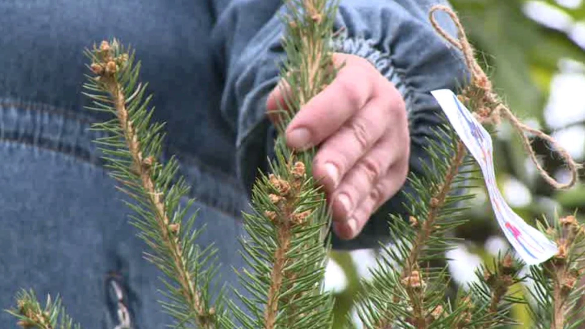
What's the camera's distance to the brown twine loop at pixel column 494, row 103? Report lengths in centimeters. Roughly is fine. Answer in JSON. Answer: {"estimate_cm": 89}
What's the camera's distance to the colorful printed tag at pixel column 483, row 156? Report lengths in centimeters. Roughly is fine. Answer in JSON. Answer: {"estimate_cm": 84}
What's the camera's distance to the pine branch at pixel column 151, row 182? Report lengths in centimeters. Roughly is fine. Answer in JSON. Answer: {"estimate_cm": 88}
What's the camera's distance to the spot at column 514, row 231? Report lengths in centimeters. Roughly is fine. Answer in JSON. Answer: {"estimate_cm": 82}
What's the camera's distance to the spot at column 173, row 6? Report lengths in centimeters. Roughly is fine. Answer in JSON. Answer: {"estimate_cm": 133}
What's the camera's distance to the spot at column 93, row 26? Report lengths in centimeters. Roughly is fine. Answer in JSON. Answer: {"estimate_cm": 129}
